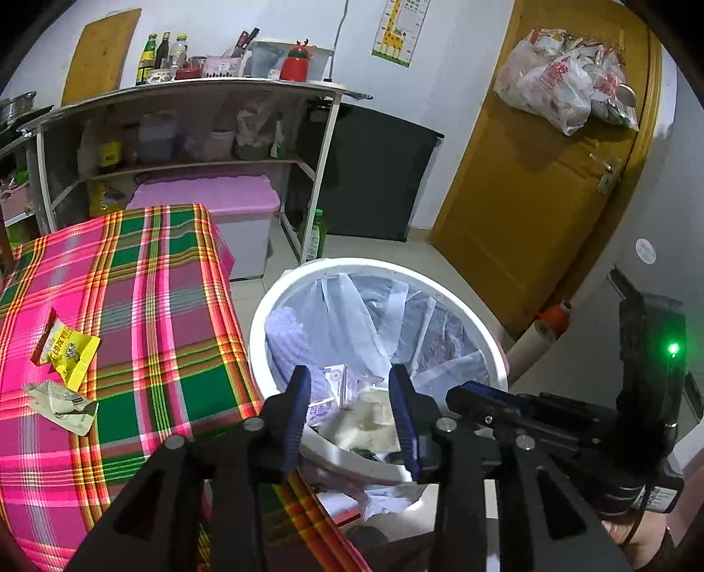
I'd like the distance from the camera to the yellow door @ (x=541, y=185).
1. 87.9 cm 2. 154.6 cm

1.

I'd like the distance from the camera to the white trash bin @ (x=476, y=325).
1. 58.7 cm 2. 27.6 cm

2.

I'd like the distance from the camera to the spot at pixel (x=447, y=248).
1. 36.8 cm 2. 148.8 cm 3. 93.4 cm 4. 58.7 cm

2.

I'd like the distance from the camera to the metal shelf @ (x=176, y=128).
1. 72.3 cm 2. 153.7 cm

1.

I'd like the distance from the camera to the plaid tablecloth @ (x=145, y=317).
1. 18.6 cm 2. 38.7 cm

1.

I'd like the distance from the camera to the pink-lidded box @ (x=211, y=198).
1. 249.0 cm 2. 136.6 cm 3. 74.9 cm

3.

